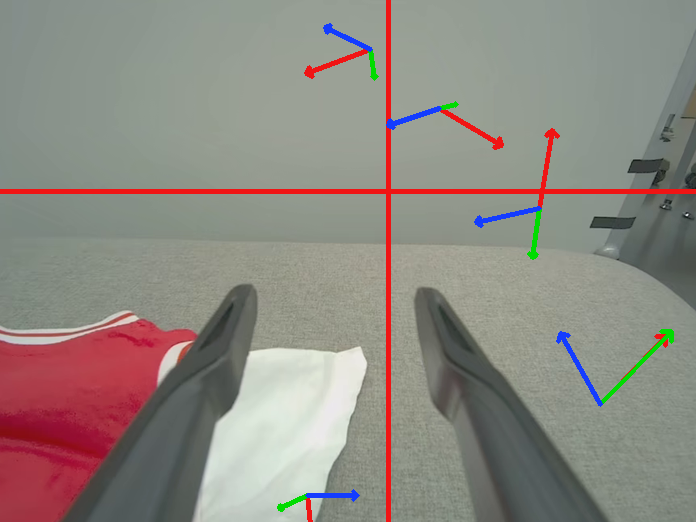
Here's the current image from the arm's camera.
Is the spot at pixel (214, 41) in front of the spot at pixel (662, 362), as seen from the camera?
no

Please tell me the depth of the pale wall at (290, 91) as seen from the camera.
53.9 centimetres

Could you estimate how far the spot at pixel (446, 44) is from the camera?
50.4 centimetres

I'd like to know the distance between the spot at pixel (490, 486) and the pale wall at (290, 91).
55.4 centimetres

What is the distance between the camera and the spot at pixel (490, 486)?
6.5 centimetres

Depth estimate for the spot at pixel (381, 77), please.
52.7 centimetres

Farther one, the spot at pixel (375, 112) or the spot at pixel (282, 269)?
the spot at pixel (375, 112)

